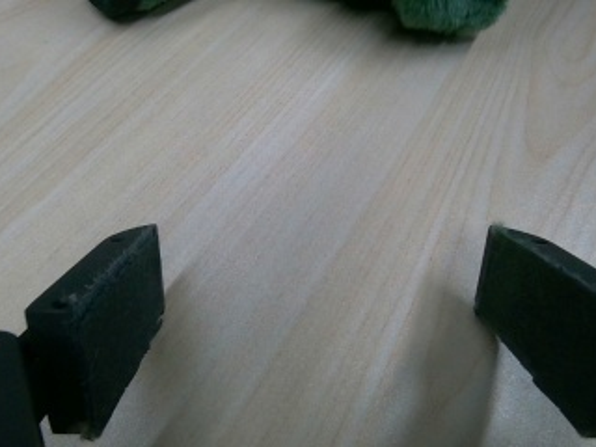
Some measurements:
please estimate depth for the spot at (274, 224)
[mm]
The depth is 114 mm.
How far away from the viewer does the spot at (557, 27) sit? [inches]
Somewhere near 6.3 in.
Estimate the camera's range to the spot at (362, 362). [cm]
It's 9.8 cm away.
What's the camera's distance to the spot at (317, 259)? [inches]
About 4.3 in from the camera.
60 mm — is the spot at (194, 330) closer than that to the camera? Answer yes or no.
No
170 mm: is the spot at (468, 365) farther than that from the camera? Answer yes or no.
No
